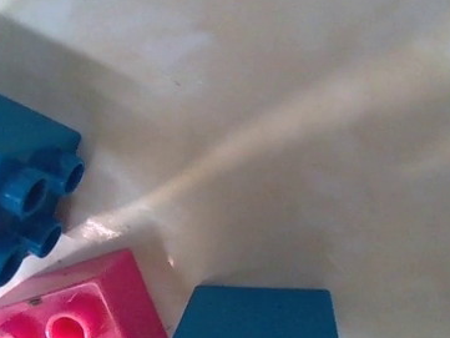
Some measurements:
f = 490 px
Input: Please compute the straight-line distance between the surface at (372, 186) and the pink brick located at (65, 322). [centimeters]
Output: 7.1 centimeters
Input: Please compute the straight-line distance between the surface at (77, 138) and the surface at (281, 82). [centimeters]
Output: 4.8 centimeters
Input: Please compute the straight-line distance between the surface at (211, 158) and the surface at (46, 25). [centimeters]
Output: 4.7 centimeters
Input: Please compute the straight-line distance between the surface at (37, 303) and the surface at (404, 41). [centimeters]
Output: 9.4 centimeters
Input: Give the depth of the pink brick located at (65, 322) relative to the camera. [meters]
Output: 0.101 meters
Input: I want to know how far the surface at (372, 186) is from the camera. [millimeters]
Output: 106 millimeters
